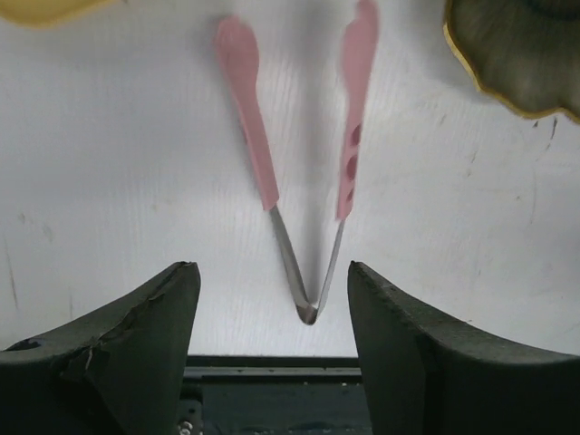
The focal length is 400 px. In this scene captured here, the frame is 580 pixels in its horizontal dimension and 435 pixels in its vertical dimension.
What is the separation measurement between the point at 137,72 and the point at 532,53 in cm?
26.0

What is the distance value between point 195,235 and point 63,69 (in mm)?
139

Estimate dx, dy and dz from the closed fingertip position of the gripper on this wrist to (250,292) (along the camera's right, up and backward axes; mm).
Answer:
(-26, -42, -177)

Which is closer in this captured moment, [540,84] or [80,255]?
[540,84]

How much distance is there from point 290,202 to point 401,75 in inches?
4.65

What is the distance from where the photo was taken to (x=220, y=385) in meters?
0.363

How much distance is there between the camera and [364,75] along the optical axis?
27.0 centimetres

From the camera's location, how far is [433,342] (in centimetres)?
7.5

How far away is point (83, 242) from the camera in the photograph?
0.933 feet

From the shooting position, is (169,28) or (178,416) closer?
(169,28)

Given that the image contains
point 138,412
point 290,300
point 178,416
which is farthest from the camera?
point 178,416

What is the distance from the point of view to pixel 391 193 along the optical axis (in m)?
0.310

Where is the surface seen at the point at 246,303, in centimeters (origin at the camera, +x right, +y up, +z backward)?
(-3.7, -7.2, -33.0)

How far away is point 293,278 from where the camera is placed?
0.327m

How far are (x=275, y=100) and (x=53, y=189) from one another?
0.542 ft

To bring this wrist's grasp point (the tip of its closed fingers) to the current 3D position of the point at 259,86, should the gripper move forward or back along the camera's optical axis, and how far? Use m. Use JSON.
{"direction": "forward", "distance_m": 0.112}

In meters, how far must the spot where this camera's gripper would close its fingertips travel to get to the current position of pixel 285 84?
0.158

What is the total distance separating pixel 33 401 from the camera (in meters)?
0.051

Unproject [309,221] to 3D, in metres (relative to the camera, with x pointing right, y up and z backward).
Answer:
(0.015, -0.003, -0.308)

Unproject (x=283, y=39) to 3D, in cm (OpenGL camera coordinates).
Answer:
(-0.5, 11.4, -25.2)

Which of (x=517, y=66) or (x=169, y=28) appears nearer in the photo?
(x=169, y=28)

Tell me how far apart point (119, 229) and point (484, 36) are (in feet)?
0.914

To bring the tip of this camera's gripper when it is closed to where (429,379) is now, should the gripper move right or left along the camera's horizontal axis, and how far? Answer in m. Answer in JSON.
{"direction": "right", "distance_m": 0.032}

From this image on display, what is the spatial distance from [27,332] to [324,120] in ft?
0.947

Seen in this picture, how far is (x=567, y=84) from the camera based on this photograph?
271 millimetres

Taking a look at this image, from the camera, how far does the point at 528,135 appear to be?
1.018 ft

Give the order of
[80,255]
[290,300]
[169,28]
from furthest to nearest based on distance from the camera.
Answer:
[290,300] > [80,255] > [169,28]
